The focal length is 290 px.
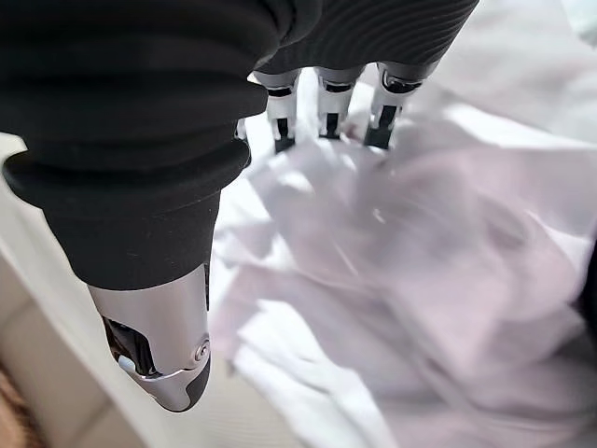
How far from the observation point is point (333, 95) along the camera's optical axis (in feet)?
0.499

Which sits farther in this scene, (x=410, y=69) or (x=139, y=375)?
(x=410, y=69)

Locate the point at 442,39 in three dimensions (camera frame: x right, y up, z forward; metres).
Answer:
(0.052, 0.066, 0.098)

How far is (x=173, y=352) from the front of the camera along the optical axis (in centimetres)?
8.1

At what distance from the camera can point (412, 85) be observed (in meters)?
0.134

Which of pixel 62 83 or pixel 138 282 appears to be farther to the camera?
pixel 138 282

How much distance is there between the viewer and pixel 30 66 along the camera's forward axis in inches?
1.63

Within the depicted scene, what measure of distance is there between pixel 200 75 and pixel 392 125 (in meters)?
0.139

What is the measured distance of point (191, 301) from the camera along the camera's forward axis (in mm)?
76

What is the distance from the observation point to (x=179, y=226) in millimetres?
63

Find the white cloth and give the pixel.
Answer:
(392, 281)

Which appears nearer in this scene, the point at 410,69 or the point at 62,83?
the point at 62,83

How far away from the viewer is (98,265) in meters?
0.064

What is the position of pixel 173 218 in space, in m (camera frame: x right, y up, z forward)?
(-0.023, 0.004, 0.061)

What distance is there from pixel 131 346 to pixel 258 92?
2.76 inches

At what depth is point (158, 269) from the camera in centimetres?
6.7

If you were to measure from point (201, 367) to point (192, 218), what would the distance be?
5.1 centimetres
